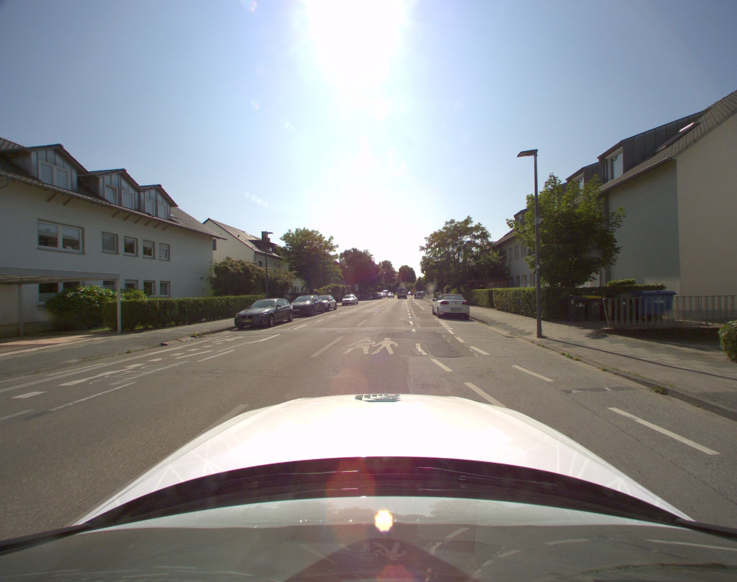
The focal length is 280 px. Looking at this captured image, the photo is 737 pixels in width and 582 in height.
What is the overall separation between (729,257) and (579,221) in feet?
18.6

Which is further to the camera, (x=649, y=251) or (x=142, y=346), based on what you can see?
(x=649, y=251)

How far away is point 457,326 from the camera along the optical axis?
1140 centimetres

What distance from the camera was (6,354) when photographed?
779 centimetres

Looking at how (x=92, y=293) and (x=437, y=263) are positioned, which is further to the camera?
(x=437, y=263)

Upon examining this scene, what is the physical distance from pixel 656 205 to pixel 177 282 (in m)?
29.6

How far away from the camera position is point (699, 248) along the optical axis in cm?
1130

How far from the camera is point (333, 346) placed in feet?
24.7

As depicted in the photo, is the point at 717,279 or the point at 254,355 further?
the point at 717,279

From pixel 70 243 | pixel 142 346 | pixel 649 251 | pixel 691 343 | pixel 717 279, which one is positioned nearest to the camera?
pixel 691 343

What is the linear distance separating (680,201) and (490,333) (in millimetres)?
10075

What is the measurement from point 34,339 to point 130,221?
968 centimetres

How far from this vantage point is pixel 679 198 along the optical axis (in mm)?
11399

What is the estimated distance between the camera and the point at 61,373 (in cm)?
592

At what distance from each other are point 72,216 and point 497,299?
83.4 feet

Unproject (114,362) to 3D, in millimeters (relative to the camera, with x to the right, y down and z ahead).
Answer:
(-6263, 1749, 6653)

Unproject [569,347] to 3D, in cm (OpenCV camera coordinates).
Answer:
(506, 148, 714)

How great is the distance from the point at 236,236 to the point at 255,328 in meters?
24.0

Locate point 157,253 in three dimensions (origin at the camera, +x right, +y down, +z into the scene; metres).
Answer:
(-15.51, -2.59, 19.84)

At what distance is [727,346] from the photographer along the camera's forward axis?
5.35 metres

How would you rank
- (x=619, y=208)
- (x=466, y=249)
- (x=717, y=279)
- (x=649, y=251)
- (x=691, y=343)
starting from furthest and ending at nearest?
1. (x=466, y=249)
2. (x=619, y=208)
3. (x=649, y=251)
4. (x=717, y=279)
5. (x=691, y=343)

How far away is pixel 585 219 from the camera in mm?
11643

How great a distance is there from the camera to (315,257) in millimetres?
36068
